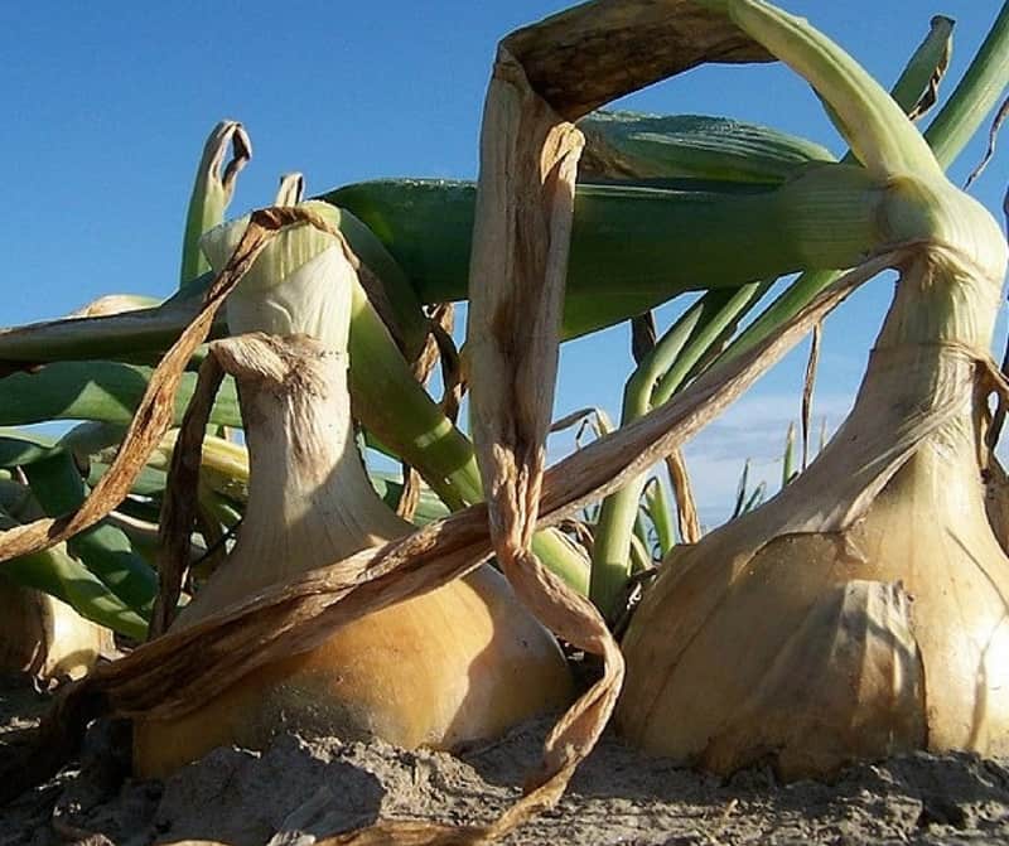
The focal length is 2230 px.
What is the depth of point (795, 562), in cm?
50.8
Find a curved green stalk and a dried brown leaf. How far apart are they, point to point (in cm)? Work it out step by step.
Curved green stalk: at (212, 193), depth ~ 79.9 cm
Dried brown leaf: at (810, 388), depth ~ 67.1 cm
Offset in the image plane ~ 20.9 cm
Depth offset = 79.9 - 67.1 = 12.8 cm
Distance = sqrt(offset in the image plane**2 + depth offset**2) = sqrt(20.9**2 + 12.8**2) = 24.5 cm
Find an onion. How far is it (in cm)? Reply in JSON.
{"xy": [324, 523], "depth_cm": 53.9}
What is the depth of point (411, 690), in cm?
51.2
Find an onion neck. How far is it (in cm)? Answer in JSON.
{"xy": [295, 470], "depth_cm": 54.9}
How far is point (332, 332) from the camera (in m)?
0.560
